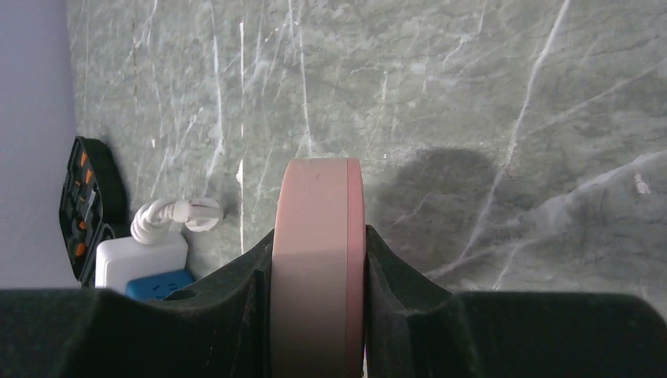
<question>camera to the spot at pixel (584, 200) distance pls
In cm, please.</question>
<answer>14.1 cm.</answer>
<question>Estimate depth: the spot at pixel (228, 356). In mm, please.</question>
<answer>64 mm.</answer>
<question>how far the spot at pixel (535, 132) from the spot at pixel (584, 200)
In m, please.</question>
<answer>0.035 m.</answer>
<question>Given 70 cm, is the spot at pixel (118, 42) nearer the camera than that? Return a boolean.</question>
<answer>True</answer>
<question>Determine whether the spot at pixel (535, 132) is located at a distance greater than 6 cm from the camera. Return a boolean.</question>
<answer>True</answer>
